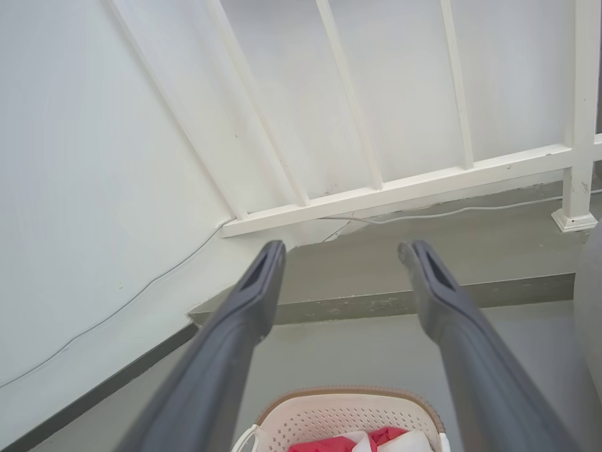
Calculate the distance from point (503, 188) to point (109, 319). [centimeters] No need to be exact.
They're about 112 centimeters apart.
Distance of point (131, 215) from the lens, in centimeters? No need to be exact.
It's 80 centimeters away.
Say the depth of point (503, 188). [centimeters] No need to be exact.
The camera is 78 centimeters from point (503, 188).
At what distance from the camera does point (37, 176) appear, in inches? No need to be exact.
The camera is 28 inches from point (37, 176).
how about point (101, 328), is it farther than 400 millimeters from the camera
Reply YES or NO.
YES.
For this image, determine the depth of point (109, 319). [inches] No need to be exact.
That's 34 inches.
